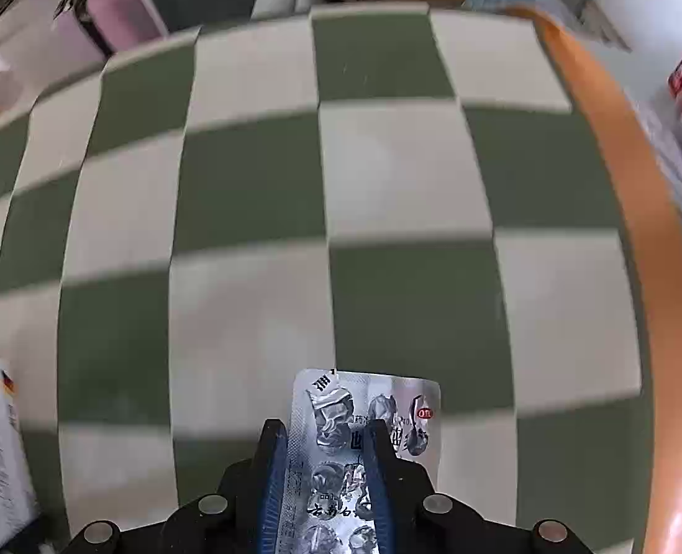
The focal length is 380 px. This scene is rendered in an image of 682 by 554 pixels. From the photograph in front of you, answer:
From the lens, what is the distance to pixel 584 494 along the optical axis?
0.130 meters

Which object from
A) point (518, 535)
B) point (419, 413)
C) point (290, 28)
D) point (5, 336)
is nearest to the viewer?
point (518, 535)

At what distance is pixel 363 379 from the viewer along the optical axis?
13.6 cm

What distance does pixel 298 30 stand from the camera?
0.701 feet

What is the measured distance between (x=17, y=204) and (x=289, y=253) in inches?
8.37

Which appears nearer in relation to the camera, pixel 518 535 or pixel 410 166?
pixel 518 535

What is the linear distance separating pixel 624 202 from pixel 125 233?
27.1 cm

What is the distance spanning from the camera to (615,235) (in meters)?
0.164

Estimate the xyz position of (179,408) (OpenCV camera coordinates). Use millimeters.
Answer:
(-72, 57, 152)

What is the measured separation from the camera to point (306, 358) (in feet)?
0.512

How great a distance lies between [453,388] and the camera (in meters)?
0.149

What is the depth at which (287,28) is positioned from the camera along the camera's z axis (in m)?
0.215

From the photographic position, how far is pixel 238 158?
7.34 inches

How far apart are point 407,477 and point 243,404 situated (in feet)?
0.301

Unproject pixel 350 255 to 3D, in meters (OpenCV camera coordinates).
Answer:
(0.004, -0.009, 0.168)

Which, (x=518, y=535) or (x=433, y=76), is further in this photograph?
(x=433, y=76)

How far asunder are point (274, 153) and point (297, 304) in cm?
8.0

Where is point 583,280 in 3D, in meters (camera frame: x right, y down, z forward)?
(0.117, -0.002, 0.159)

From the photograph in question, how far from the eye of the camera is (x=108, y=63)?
0.224m

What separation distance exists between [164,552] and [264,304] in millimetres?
119

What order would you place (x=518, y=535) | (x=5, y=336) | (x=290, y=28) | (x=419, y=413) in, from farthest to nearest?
(x=290, y=28), (x=5, y=336), (x=419, y=413), (x=518, y=535)

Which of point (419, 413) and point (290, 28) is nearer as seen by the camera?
point (419, 413)

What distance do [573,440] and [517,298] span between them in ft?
0.233
